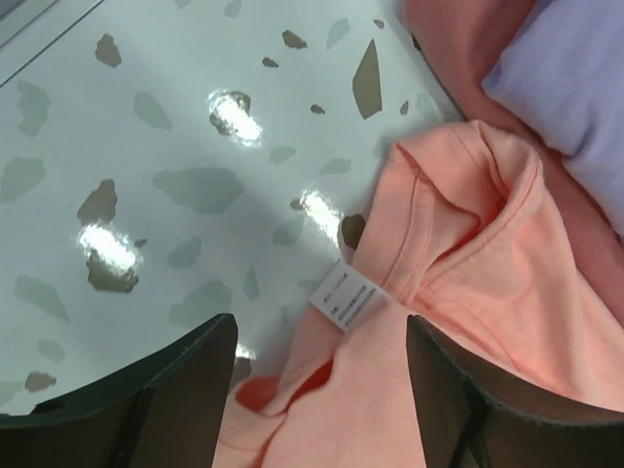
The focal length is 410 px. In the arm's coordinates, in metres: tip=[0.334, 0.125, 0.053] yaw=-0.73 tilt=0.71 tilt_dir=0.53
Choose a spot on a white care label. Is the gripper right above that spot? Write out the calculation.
White care label: at (346, 296)
Where the gripper would land: (299, 291)
Offset right in the image ≈ 0.019 m
Offset up in the image ≈ 0.001 m
Image right, in the arm's axes = (cos(yaw), sin(yaw)) = (cos(-0.73), sin(-0.73)) = (0.745, -0.667)
Image up, in the arm's axes = (-sin(yaw), cos(yaw)) = (0.667, 0.745)
Move = offset right × image right + offset up × image up = 0.019 × (0.745, -0.667) + 0.001 × (0.667, 0.745) = (0.015, -0.012) m
Target = tip + move = (0.334, 0.125) + (0.015, -0.012) = (0.349, 0.113) m
Distance to move = √(0.015² + (-0.012)²) = 0.019 m
Lined up (within 0.02 m)? 0.019 < 0.02, so yes
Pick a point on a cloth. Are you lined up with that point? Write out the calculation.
Cloth: at (463, 36)
Where the gripper would land: (299, 291)
Offset right in the image ≈ 0.060 m
Offset up in the image ≈ 0.107 m
Image right, in the arm's axes = (cos(yaw), sin(yaw)) = (cos(-0.73), sin(-0.73)) = (0.745, -0.667)
Image up, in the arm's axes = (-sin(yaw), cos(yaw)) = (0.667, 0.745)
Move = offset right × image right + offset up × image up = 0.060 × (0.745, -0.667) + 0.107 × (0.667, 0.745) = (0.116, 0.040) m
Target = tip + move = (0.334, 0.125) + (0.116, 0.040) = (0.450, 0.165) m
Distance to move = √(0.116² + 0.040²) = 0.123 m
Lined up (within 0.02 m)? 0.123 ≥ 0.02, so no
